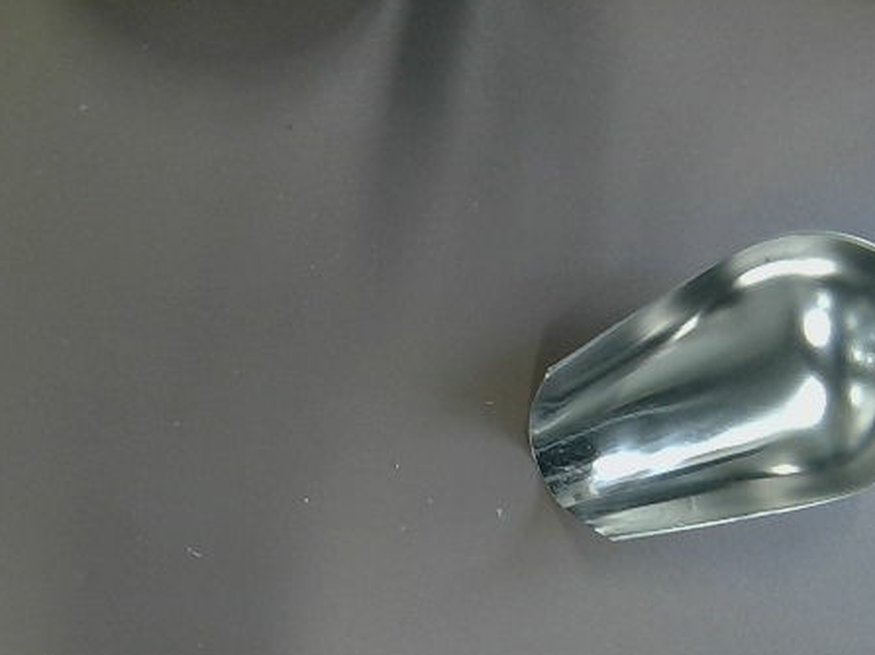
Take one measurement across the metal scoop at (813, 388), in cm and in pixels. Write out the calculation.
Physical size ≈ 9.9 cm
Opposite edges: (780, 237), (838, 499)
Apparent size = sqrt((838 - 780)^2 + (499 - 237)^2) = 268 px
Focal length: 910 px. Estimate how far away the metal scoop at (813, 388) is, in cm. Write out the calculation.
Depth = focal length * physical size / apparent size = 910 * 9.9 / 268 = 33.6 cm
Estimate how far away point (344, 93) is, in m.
0.354
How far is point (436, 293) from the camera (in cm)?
35.6
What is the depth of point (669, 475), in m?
0.341
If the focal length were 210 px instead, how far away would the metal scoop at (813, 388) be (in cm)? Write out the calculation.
Depth = focal length * physical size / apparent size = 210 * 9.9 / 268 = 7.8 cm
